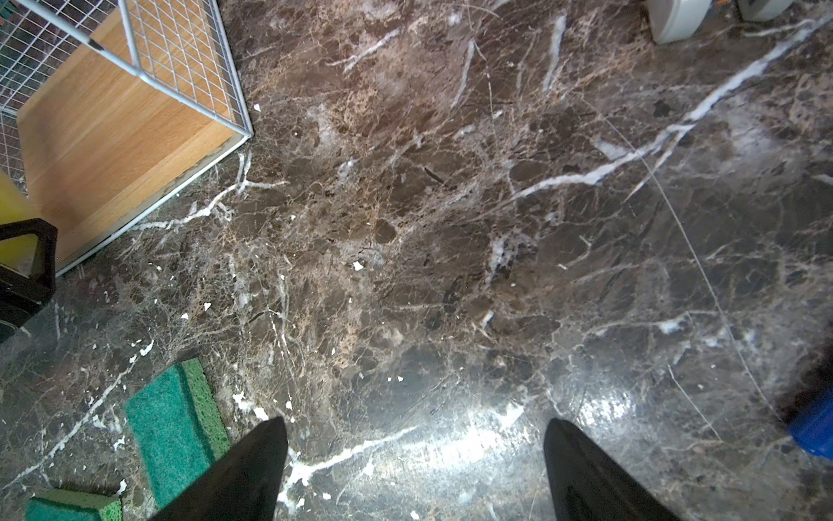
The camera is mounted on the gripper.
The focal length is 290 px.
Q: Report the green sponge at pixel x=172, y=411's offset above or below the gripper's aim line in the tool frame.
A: 11.6 centimeters down.
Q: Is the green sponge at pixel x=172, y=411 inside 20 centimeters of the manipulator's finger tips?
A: No.
